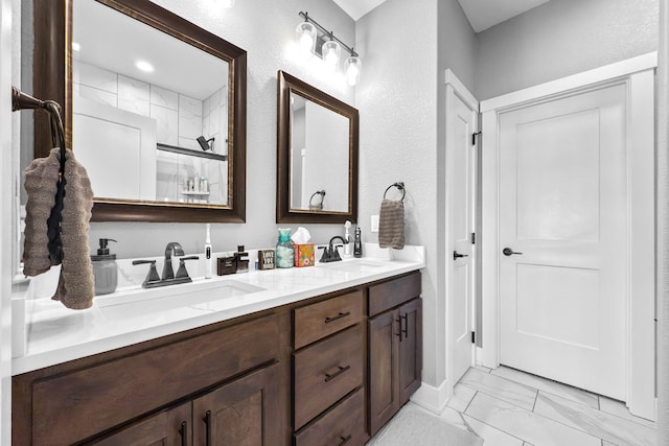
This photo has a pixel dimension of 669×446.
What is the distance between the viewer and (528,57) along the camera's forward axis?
86.3 inches

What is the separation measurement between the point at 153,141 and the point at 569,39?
8.96 feet

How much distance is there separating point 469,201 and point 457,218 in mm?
326

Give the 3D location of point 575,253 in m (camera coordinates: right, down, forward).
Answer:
(1.70, 0.21, 2.02)

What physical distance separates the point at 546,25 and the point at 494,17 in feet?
1.22

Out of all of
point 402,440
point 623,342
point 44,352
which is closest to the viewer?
point 44,352

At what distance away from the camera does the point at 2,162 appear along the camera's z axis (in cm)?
38

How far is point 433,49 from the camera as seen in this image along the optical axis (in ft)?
5.98

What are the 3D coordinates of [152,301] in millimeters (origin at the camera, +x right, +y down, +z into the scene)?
(-684, 294, 1071)

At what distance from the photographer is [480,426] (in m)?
1.64

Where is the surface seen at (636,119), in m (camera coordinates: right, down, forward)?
(1.85, -0.63, 1.75)

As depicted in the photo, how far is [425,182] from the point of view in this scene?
1851 mm

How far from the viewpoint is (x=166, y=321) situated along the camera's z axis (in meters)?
0.74

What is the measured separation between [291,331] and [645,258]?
2142 mm

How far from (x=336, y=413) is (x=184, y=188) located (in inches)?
47.1

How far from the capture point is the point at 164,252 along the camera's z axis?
1.25 m

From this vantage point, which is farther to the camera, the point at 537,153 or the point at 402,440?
the point at 537,153

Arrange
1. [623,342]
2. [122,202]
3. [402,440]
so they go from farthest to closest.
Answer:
1. [623,342]
2. [402,440]
3. [122,202]

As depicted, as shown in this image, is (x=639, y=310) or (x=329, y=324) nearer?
(x=329, y=324)

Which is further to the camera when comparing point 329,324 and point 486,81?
point 486,81

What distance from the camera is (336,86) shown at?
2098 millimetres

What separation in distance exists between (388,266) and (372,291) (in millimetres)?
330

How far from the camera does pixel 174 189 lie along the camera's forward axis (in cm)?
128
